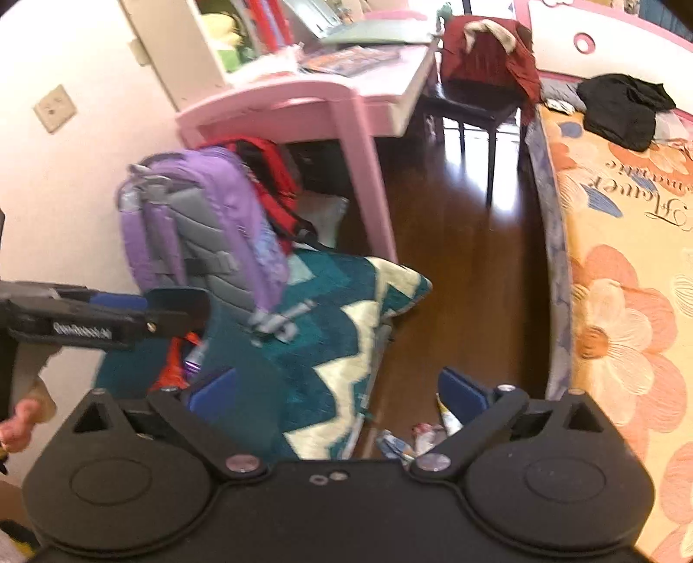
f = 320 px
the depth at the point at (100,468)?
0.044 m.
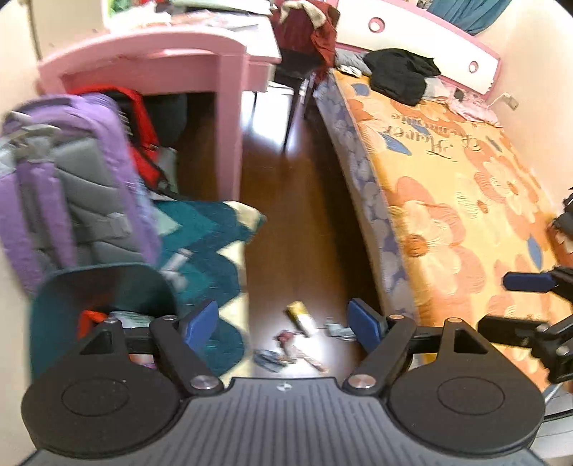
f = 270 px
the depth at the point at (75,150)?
0.273 m.
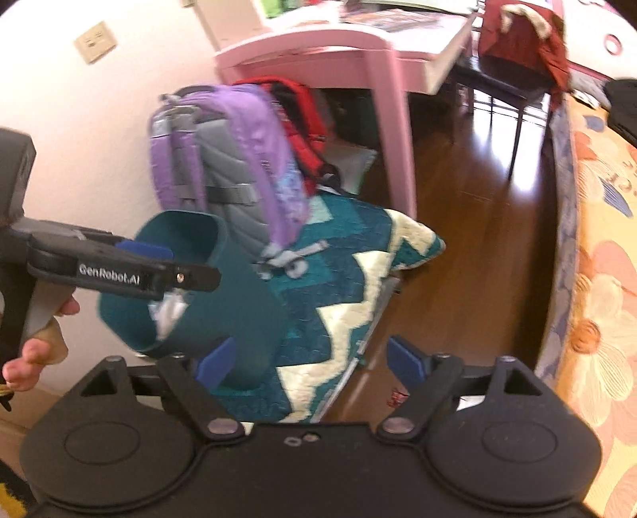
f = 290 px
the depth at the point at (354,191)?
0.891 m.
